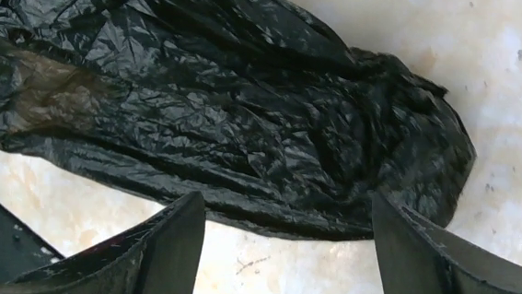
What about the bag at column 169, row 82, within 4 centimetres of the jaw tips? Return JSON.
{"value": false}
